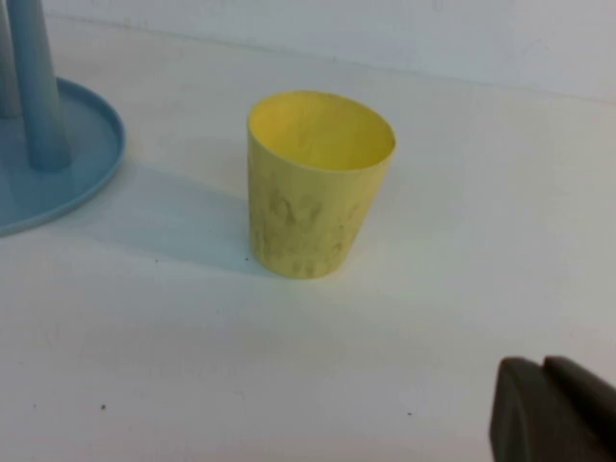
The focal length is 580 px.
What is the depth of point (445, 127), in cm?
50.3
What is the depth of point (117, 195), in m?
0.362
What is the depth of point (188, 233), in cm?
34.9
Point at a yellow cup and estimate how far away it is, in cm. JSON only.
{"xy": [315, 182], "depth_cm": 27.2}
